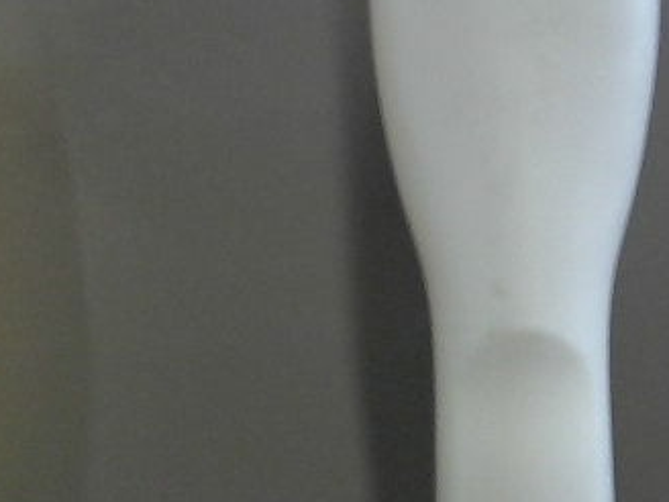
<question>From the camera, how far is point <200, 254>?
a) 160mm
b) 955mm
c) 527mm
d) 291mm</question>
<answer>d)</answer>
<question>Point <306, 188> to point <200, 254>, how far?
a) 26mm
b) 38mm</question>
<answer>b)</answer>
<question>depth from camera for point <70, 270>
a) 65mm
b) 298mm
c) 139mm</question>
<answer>b)</answer>
